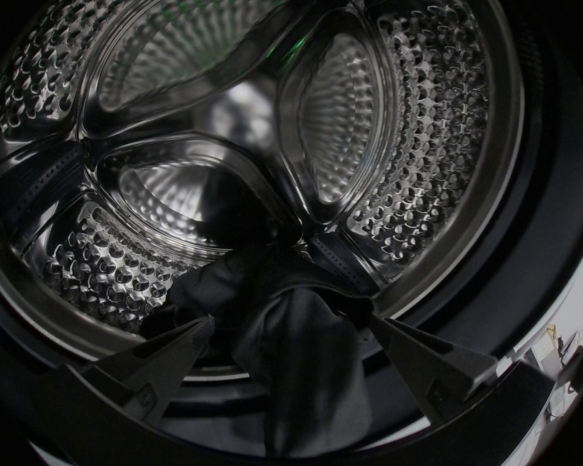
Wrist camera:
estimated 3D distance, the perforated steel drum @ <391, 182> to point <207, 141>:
29.8 centimeters
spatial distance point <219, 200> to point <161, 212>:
10.5 centimeters
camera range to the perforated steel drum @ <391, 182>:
26.3 centimeters
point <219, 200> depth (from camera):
24.4 centimeters
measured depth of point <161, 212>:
23.0 centimeters
